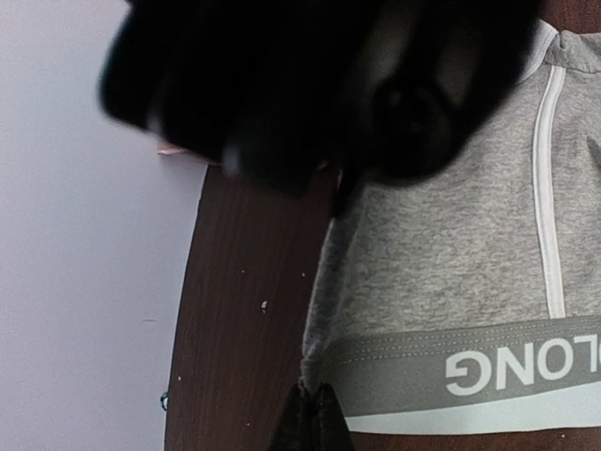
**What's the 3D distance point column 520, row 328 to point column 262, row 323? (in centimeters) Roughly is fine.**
22 cm.

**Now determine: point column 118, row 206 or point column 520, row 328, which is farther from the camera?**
Point column 118, row 206.

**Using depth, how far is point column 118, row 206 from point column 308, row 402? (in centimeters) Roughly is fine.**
36 cm.

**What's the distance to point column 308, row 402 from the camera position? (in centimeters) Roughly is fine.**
8 cm.

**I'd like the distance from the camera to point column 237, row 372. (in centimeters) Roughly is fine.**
30 cm.

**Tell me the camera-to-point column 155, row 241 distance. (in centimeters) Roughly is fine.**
38 cm.

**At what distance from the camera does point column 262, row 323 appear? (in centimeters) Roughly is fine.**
28 cm.

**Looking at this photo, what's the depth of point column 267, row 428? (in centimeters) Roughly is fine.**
26 cm.

